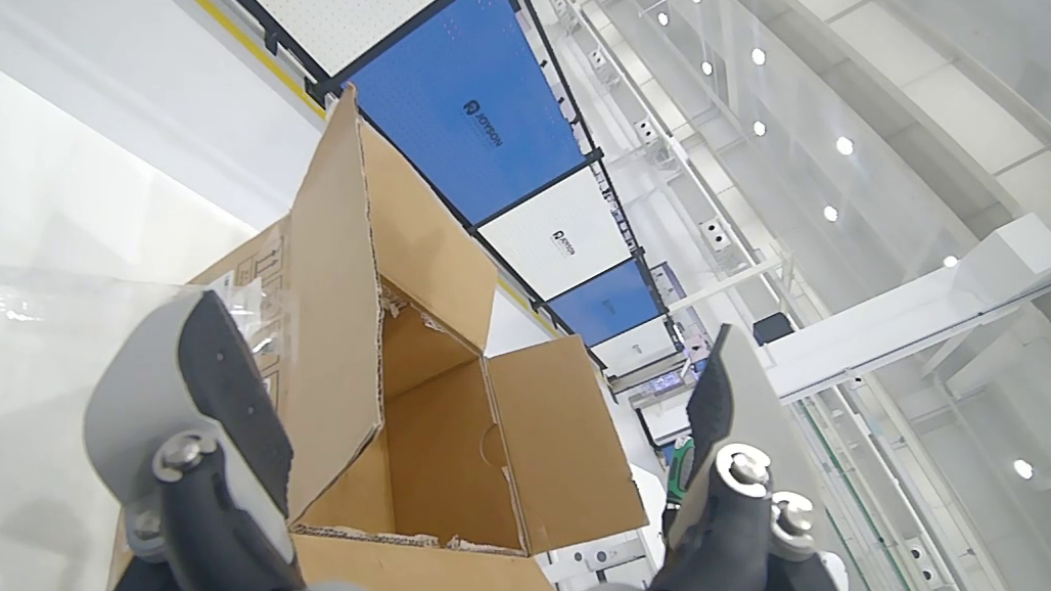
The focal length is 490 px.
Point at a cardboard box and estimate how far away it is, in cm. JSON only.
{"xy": [442, 463], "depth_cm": 55.4}
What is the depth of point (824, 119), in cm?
575.3
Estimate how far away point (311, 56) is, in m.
2.26
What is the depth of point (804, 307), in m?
6.22
